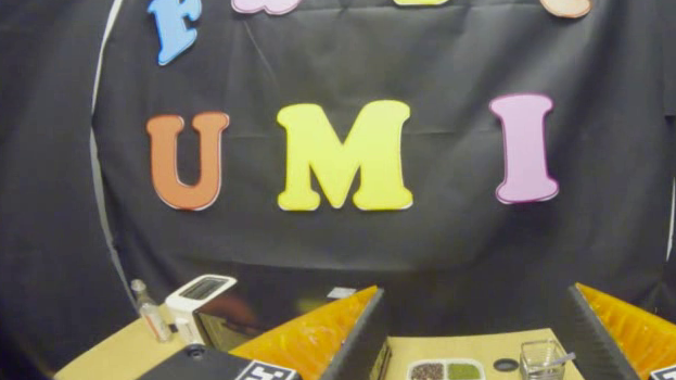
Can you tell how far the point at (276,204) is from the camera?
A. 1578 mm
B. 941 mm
B.
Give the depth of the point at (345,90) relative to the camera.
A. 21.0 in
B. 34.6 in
B.
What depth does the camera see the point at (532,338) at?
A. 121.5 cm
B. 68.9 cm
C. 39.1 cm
B.
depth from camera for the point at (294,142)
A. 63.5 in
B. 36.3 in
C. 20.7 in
B.
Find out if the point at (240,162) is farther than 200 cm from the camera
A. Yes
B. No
B.
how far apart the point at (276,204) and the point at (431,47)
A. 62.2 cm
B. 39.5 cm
A.
